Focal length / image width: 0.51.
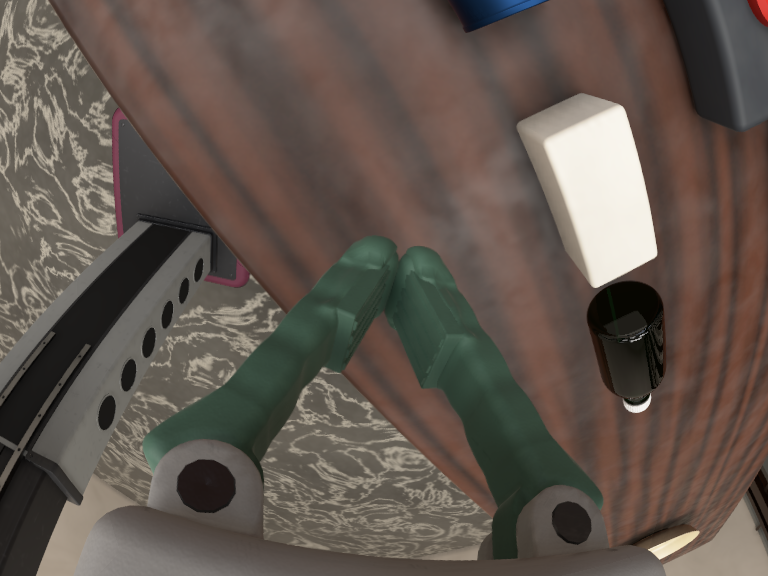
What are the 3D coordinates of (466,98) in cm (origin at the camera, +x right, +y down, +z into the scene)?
(4.7, -10.7, 19.9)

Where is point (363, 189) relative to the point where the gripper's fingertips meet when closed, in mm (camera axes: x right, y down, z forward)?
(-15, -55, 96)

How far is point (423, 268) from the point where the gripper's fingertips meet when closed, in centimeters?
2.0

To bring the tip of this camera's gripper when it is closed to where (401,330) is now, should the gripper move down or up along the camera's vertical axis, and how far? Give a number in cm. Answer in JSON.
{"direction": "down", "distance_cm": 1.8}

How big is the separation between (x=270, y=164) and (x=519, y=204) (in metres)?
0.157

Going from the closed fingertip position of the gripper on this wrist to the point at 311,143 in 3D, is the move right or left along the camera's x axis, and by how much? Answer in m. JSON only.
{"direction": "left", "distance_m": 0.045}

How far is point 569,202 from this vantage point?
182 mm

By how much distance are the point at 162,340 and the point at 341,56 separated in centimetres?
65.0

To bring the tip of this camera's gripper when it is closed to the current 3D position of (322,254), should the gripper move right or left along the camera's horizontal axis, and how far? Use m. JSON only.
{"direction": "left", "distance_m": 0.044}

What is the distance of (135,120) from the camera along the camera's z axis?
20.1 cm

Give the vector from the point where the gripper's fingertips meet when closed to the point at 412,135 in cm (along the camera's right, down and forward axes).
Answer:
(1.4, -8.3, 7.7)

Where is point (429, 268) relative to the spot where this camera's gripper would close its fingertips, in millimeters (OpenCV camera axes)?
(11, -1, -17)

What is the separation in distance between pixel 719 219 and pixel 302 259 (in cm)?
33.1

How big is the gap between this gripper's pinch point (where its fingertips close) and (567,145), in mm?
110

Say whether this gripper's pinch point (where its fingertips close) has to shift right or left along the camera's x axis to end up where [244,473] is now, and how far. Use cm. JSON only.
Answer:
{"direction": "left", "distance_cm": 2.4}

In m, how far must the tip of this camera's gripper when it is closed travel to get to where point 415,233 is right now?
0.118

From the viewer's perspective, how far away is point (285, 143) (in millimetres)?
215

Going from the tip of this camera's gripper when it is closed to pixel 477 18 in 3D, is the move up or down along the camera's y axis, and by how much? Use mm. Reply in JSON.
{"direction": "up", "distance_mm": 112}

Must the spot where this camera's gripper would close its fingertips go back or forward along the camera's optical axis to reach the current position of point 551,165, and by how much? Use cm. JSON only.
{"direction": "forward", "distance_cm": 3.8}

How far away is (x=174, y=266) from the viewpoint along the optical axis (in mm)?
699
